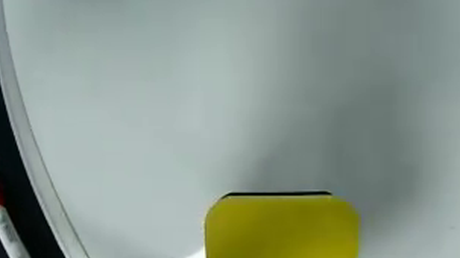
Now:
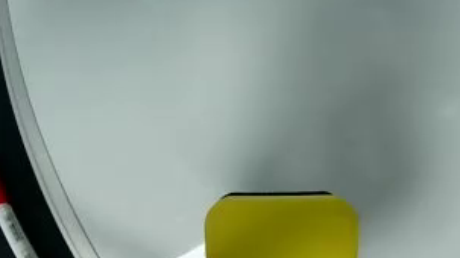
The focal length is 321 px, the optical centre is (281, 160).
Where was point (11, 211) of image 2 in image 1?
[5, 213]
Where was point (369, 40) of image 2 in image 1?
[364, 39]
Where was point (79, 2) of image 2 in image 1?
[74, 4]
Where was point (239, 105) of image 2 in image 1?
[232, 106]
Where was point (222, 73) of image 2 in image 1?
[215, 74]
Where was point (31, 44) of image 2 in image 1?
[26, 47]
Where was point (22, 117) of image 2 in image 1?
[17, 120]
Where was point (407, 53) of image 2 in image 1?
[404, 52]
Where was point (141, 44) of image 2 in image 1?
[135, 46]
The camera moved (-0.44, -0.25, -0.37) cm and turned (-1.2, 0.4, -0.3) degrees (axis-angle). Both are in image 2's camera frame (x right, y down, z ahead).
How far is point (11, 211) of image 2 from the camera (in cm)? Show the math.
In image 1: (5, 213)
Lens distortion: too large to triangulate
Depth ≈ 16.4 cm
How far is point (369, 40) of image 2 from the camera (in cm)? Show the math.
In image 1: (364, 39)
Lens distortion: too large to triangulate
Depth ≈ 17.4 cm
